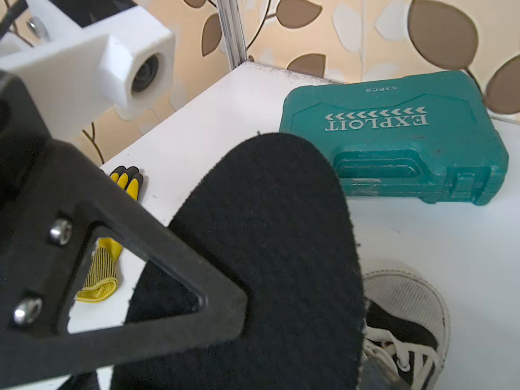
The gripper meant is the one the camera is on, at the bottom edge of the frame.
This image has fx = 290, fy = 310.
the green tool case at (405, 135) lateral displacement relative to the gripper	right: 22 centimeters
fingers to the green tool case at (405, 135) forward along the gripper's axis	30 centimeters
